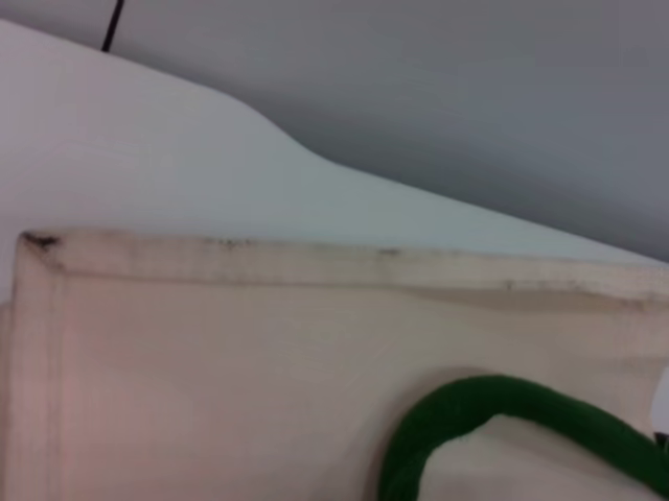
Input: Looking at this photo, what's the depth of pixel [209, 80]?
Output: About 12.0 in from the camera.
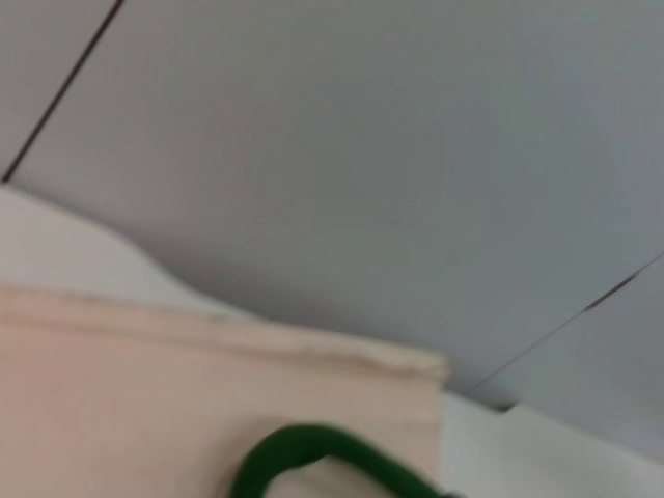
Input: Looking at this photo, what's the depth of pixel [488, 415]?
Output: About 22.0 in from the camera.
